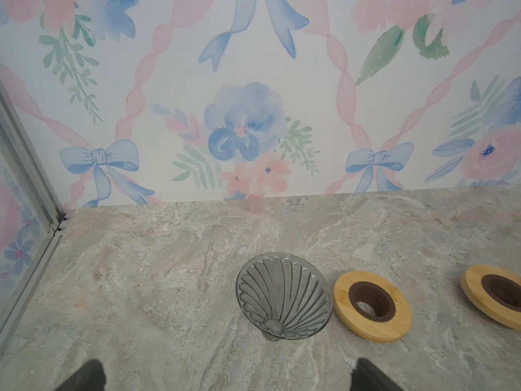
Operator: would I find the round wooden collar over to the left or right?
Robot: right
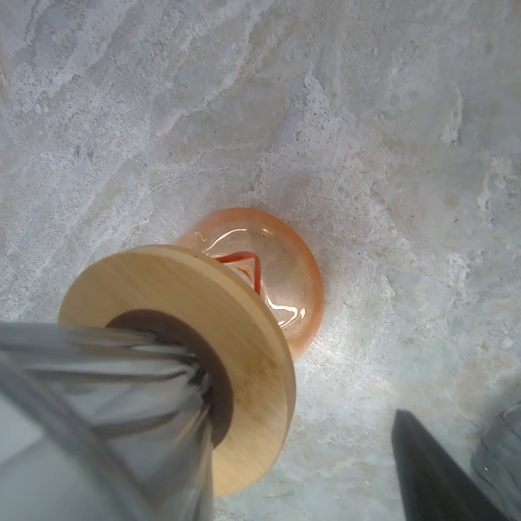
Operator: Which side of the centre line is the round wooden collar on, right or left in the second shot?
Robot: left
